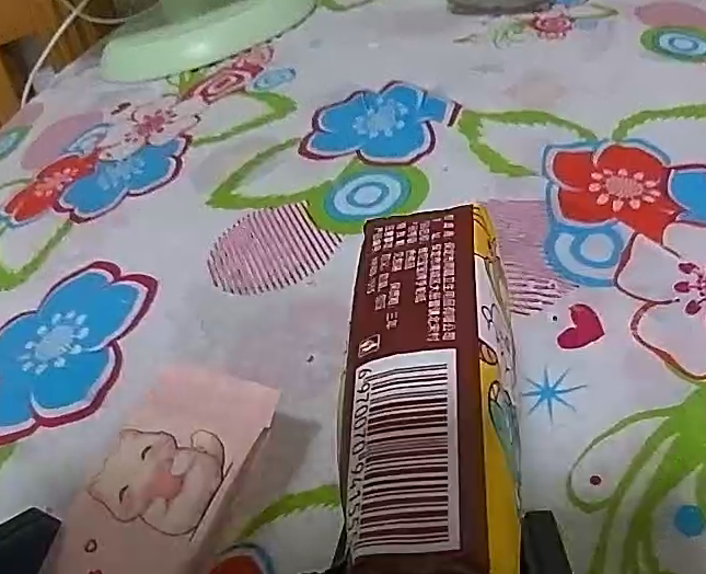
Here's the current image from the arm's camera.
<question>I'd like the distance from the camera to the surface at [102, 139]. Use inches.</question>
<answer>Roughly 15.2 inches.</answer>
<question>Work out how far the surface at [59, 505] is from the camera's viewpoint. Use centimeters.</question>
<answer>Roughly 18.8 centimeters.</answer>
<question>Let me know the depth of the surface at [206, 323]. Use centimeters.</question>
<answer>Roughly 23.5 centimeters.</answer>
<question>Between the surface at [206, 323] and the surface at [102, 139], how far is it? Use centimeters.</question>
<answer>Roughly 21.0 centimeters.</answer>
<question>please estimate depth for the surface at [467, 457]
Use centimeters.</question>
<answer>Roughly 7.6 centimeters.</answer>
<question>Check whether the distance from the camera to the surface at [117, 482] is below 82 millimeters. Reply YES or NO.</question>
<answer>NO.</answer>
